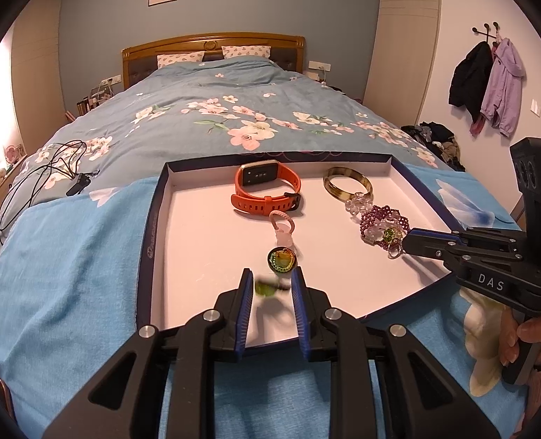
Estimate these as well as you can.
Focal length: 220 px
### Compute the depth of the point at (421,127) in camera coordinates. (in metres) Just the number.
1.272

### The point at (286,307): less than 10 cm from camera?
no

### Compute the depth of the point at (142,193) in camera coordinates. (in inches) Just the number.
8.2

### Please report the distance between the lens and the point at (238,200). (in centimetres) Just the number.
19.2

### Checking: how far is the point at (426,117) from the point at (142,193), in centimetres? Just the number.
211.6

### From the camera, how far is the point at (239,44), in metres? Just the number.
1.490

